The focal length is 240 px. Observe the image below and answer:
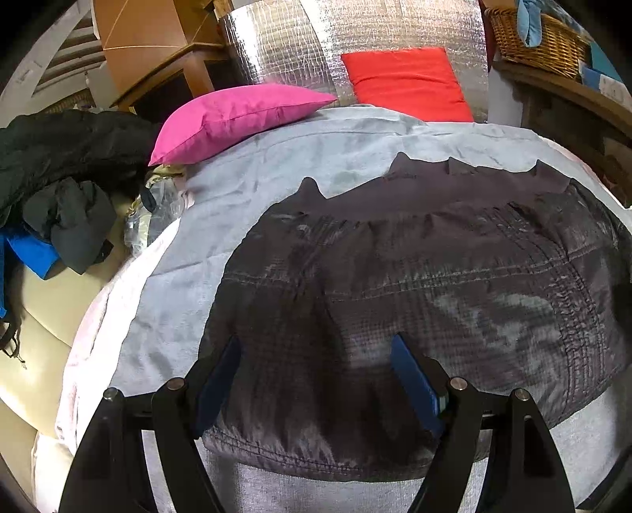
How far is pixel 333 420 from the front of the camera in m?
0.110

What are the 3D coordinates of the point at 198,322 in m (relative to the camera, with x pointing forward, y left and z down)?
(0.250, 0.132, 0.058)

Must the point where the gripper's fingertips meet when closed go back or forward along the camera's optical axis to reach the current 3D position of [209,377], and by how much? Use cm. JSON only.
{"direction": "back", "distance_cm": 5.5}

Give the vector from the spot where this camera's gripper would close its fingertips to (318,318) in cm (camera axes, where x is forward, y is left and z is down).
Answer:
(2.4, -0.3, -0.4)

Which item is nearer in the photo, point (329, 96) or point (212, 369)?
point (212, 369)

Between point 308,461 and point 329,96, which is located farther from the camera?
point 329,96

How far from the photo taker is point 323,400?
0.391ft

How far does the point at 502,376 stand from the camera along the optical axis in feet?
0.314

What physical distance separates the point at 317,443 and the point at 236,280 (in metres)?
0.136

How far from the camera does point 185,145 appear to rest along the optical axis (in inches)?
15.09

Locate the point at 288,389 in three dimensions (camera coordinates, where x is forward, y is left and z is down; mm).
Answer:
(125, 15, 67)

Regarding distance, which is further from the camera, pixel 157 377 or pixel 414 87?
pixel 414 87

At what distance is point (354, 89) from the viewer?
0.669m

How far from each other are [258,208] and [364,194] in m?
0.189

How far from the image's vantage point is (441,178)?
0.841 ft

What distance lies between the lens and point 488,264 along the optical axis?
14.2 centimetres

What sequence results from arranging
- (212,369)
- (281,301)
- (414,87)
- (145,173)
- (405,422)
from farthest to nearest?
(414,87)
(145,173)
(281,301)
(405,422)
(212,369)

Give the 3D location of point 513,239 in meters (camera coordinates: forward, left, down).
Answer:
(0.151, -0.165, -0.026)

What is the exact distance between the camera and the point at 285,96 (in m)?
0.413

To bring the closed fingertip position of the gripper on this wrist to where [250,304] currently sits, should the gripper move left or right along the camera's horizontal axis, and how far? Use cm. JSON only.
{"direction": "left", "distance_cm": 4.6}

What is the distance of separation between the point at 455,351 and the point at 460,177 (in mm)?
232

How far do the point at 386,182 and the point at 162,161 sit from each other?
0.413 meters

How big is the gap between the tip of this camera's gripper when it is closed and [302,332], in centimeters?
2.0

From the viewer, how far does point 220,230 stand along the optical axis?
1.252ft

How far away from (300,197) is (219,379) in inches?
9.51

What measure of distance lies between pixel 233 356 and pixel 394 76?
0.912 m

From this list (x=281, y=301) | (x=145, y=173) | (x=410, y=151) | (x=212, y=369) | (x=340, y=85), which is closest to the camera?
(x=212, y=369)
